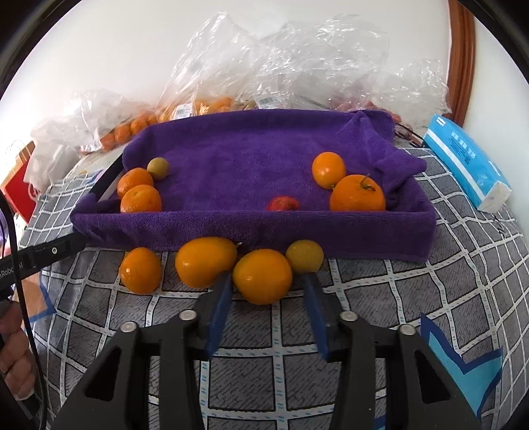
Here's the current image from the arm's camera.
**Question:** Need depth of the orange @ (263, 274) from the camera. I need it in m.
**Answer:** around 0.103 metres

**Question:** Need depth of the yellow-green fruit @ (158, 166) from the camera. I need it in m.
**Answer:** around 0.194 metres

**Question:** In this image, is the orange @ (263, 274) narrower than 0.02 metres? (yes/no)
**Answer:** no

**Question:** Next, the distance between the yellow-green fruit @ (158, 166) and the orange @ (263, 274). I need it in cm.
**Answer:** around 17.4 centimetres

